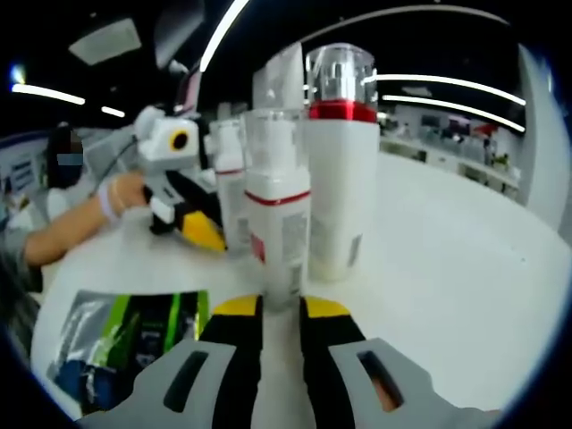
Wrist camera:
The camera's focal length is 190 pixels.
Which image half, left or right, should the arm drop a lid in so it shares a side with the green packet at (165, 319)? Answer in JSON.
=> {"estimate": "left"}
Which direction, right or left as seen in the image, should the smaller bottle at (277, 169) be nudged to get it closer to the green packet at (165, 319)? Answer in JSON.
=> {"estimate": "left"}
